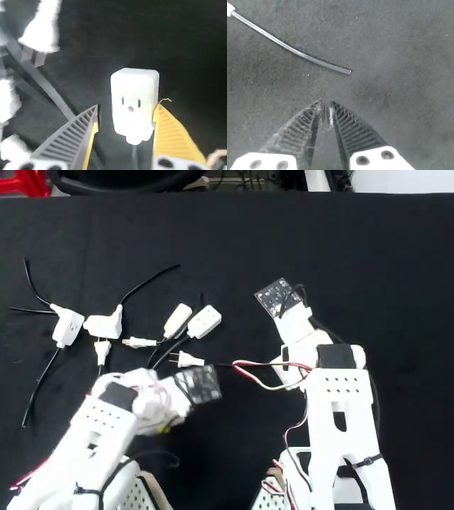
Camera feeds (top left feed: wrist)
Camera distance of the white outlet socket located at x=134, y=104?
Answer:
Around 0.125 metres
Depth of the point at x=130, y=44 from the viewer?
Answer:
Around 0.131 metres
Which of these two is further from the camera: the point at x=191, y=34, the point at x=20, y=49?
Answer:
The point at x=20, y=49
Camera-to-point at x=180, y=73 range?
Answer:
Around 0.129 metres
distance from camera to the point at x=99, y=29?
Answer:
Around 0.133 metres
